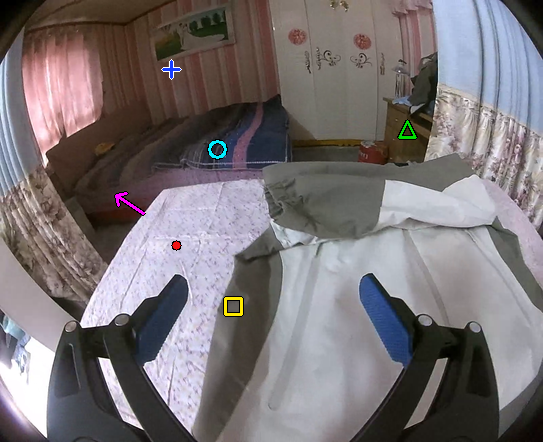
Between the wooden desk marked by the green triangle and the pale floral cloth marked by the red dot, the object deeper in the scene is the wooden desk.
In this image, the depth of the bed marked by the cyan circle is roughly 1.23 m.
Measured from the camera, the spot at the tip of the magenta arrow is 1.36 m away.
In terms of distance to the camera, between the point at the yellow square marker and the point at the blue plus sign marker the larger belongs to the point at the blue plus sign marker.
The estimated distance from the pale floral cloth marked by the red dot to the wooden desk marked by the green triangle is 1.86 m.
